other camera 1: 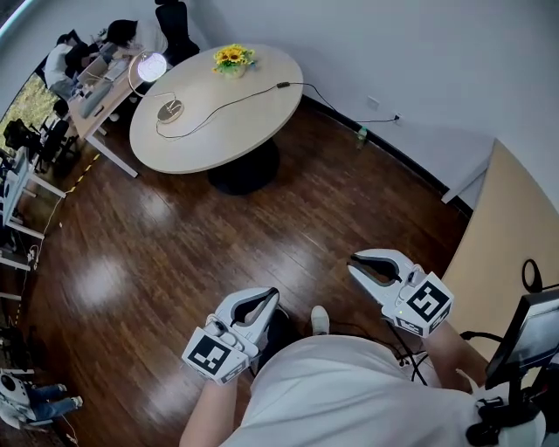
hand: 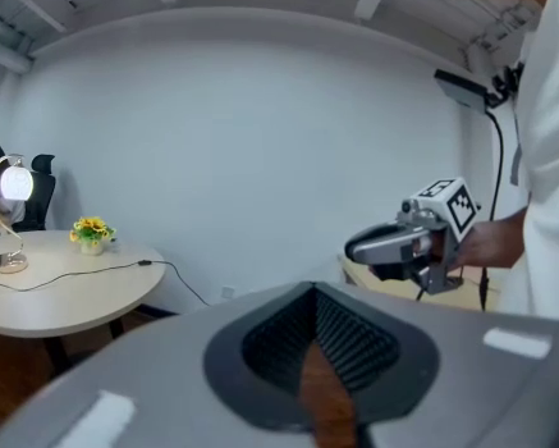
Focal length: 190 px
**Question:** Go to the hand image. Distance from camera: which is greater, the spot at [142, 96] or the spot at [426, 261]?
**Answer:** The spot at [142, 96].

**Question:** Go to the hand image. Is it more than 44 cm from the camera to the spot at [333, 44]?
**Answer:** Yep.

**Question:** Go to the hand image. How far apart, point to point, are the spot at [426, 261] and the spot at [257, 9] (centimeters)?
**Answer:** 185.7 cm.

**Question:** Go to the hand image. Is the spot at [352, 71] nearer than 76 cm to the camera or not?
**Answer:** Nope.

